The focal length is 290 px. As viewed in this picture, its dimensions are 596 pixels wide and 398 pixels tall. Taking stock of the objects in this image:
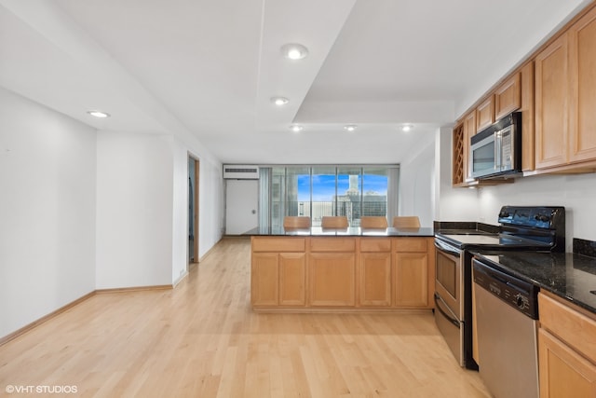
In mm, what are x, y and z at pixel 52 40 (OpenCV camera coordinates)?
(-1444, -932, 1679)

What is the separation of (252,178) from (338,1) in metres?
7.33

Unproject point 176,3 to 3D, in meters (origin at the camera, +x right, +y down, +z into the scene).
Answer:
(-0.69, -1.11, 1.62)

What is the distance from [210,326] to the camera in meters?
2.79

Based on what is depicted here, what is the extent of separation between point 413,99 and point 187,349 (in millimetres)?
3434

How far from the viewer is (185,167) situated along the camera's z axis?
455 cm

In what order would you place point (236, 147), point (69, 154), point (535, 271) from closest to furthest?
point (535, 271) → point (69, 154) → point (236, 147)

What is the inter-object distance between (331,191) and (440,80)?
5.57m

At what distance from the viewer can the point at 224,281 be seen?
4258 millimetres

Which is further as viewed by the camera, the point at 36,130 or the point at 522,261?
the point at 36,130

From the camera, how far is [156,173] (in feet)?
12.7

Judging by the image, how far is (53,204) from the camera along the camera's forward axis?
2990 mm

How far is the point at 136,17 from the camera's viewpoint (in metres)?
1.74

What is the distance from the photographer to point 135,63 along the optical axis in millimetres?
2340

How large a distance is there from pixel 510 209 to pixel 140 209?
4199mm

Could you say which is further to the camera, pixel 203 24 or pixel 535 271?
pixel 203 24

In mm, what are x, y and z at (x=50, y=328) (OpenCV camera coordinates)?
(-2356, 1234, 2719)

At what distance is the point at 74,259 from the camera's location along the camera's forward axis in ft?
10.8

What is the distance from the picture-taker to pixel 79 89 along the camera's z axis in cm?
239

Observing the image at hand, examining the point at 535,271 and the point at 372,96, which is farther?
the point at 372,96

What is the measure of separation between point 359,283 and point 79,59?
3084 mm

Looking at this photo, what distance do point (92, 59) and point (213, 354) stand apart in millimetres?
2373

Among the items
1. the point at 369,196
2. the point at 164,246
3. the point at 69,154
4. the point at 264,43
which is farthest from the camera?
the point at 369,196
